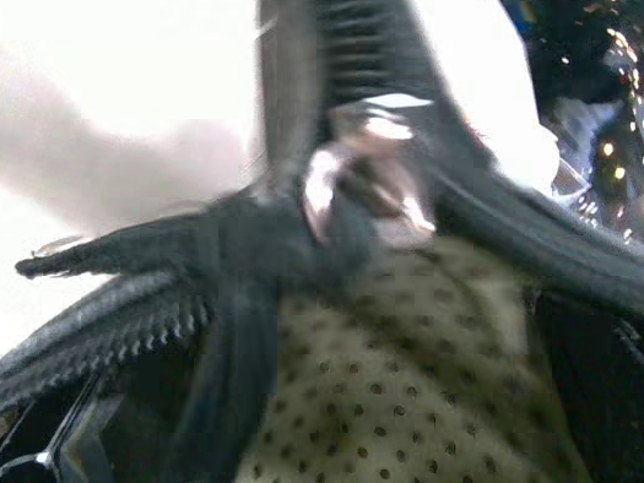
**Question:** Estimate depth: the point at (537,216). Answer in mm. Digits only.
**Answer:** 74

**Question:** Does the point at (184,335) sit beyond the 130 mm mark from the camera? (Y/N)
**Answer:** N

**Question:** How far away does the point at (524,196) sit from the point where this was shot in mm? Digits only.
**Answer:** 75

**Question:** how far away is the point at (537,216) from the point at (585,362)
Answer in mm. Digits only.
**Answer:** 25

